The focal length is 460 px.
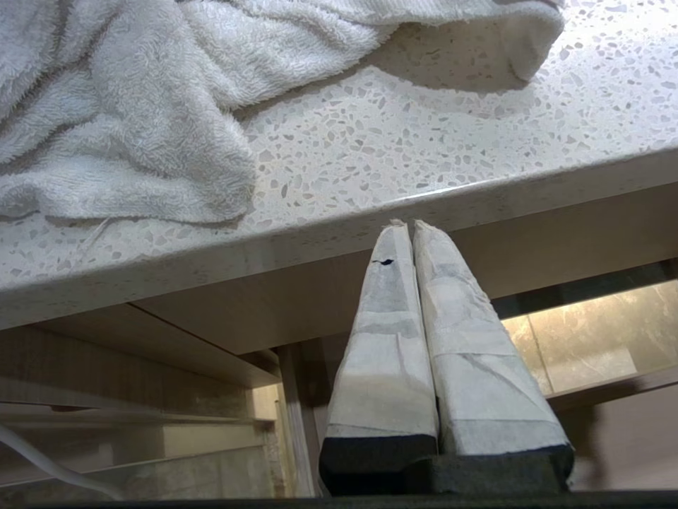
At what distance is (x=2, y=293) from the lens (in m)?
0.17

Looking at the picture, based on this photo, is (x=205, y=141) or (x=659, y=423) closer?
(x=205, y=141)

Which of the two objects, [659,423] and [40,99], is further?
[659,423]

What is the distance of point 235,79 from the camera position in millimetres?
180

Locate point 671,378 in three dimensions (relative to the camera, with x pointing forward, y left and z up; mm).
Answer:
(554, -435, -162)

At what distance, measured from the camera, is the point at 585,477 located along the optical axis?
2.067 feet

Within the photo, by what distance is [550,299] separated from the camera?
793 millimetres

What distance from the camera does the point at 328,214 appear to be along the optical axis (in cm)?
16.6

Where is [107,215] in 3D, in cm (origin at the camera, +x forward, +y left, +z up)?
(17.2, 8.4, 1.4)

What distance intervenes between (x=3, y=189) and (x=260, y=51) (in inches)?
4.24

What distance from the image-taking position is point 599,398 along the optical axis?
572 millimetres

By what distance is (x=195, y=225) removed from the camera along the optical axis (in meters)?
0.17

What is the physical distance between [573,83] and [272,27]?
12.4 centimetres

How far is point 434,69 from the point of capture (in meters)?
0.18

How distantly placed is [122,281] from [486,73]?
0.17 m

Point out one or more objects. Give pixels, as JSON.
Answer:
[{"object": "drawer", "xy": [653, 375]}]
